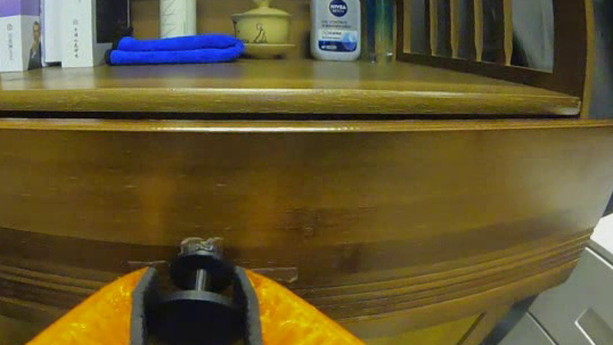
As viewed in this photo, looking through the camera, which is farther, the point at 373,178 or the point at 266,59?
the point at 266,59

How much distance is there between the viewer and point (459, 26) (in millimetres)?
363

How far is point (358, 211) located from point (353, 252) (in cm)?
2.5

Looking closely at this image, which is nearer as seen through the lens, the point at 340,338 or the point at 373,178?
the point at 340,338

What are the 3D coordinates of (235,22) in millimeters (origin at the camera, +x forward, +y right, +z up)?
(403, -77, 204)

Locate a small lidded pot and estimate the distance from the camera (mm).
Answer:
(263,27), 394 mm

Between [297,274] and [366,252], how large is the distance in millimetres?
36

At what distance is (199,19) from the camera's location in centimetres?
45.5

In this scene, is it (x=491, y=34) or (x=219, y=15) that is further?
(x=219, y=15)

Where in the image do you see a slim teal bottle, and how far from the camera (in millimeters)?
(378,5), 410 millimeters

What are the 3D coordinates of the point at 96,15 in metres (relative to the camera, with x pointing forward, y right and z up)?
(0.287, -0.196, 0.174)

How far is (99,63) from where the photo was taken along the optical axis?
1.019ft

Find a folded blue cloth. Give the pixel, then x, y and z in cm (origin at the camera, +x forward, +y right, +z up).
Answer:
(174, 49), at (32.6, -12.3, 13.6)

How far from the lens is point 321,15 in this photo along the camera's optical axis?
40.6 cm

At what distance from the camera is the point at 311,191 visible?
167mm

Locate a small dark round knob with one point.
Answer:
[198,297]

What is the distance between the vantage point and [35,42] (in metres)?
0.276

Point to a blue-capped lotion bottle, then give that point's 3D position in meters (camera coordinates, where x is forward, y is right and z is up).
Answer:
(335,16), at (0.406, 0.043, 0.206)

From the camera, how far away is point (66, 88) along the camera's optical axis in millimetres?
163

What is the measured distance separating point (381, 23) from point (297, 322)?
1.360 feet

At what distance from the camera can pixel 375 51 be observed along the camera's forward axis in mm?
438

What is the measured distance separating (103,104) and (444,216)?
0.188 metres
